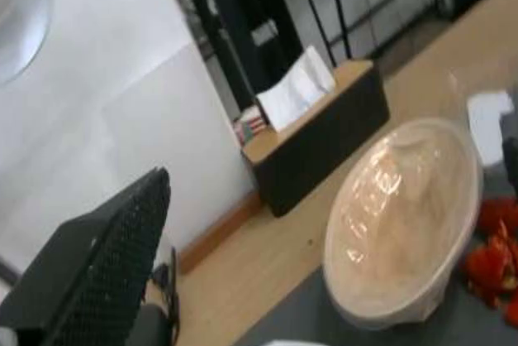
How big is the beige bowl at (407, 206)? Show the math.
Physical size ≈ 20.9 cm
Edges: (356, 323), (446, 119)
Size in pixels = √((446 - 356)² + (323 - 119)²) = 223 px
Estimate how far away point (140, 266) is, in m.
0.10
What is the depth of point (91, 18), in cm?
58.1
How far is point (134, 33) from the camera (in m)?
0.60
